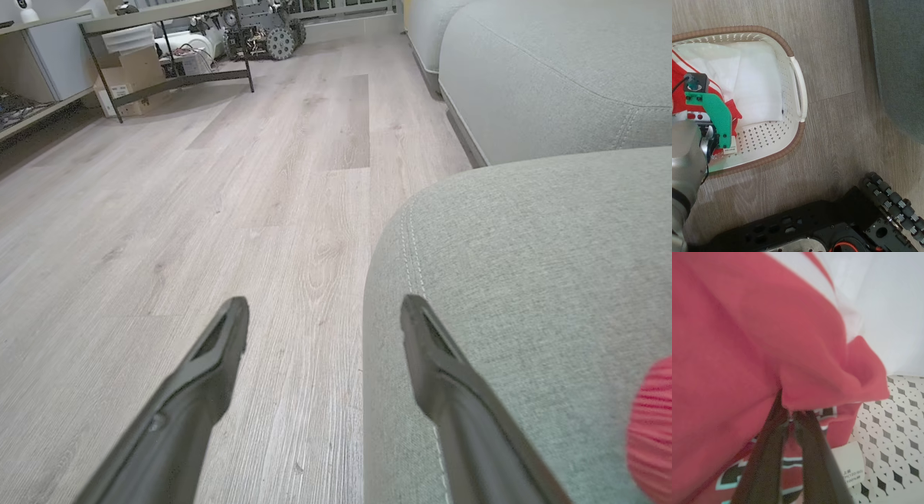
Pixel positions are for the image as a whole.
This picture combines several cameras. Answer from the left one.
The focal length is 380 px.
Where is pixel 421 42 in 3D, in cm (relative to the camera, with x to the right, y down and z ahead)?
(38.0, -92.6, 169.1)

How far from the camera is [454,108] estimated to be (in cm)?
121.2

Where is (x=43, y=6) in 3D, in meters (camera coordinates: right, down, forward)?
(-1.656, -1.397, 2.046)

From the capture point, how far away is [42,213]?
1216mm

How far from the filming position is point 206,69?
8.603 feet

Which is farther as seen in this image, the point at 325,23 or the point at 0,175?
the point at 325,23

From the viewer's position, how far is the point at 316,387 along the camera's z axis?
587mm

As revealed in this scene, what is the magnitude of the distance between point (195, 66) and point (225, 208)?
1907mm

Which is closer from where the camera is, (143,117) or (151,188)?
(151,188)

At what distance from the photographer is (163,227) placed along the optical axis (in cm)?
103.0

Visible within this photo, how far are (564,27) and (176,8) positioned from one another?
5.480 ft

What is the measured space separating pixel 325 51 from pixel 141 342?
2.68 metres

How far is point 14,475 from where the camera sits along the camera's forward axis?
52.1 centimetres

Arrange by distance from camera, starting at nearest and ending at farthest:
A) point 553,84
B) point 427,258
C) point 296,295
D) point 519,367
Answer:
point 519,367 < point 427,258 < point 553,84 < point 296,295

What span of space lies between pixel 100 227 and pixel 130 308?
0.44 m

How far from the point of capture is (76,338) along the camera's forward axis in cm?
72.8

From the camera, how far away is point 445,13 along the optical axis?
1.40 m
